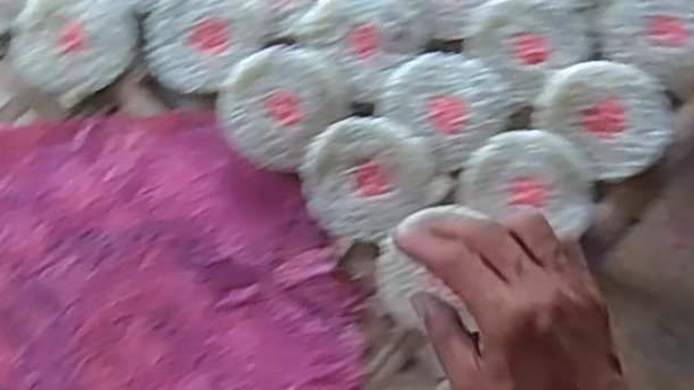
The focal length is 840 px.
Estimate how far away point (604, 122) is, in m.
0.532
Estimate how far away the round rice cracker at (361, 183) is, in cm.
53.6
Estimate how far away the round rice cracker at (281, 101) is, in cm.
55.0
